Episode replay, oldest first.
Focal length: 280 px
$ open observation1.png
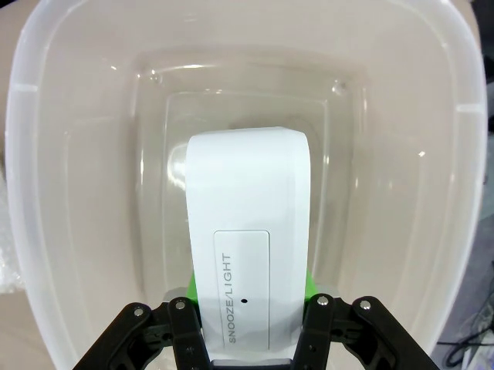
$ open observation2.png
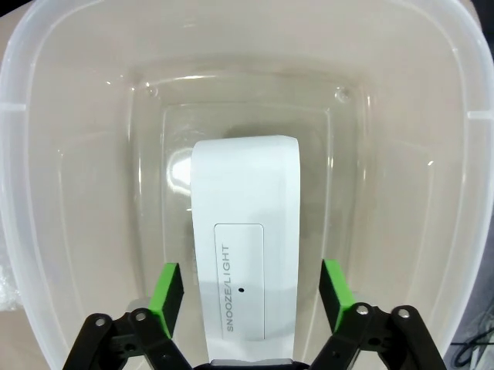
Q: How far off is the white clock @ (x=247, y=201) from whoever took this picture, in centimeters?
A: Relative to the camera, the white clock @ (x=247, y=201) sits at a depth of 11.7 cm.
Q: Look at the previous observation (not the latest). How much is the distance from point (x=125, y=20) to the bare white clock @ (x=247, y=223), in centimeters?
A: The segment joining point (x=125, y=20) and the bare white clock @ (x=247, y=223) has a length of 12.7 cm.
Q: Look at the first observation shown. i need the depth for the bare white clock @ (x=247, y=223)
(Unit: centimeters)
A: The camera is separated from the bare white clock @ (x=247, y=223) by 9.5 cm.
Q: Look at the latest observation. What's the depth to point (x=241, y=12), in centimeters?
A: Point (x=241, y=12) appears at a camera distance of 10.6 cm.
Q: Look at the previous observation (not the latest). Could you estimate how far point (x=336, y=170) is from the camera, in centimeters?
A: The z-distance from the camera to point (x=336, y=170) is 19.3 cm.
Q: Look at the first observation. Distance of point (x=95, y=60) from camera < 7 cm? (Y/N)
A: N.
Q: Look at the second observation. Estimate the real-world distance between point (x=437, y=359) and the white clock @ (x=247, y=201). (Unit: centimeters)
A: The vector from point (x=437, y=359) to the white clock @ (x=247, y=201) has a length of 9.7 cm.
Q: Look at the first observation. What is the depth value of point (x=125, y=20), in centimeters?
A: From the look of it, point (x=125, y=20) is 12.4 cm from the camera.
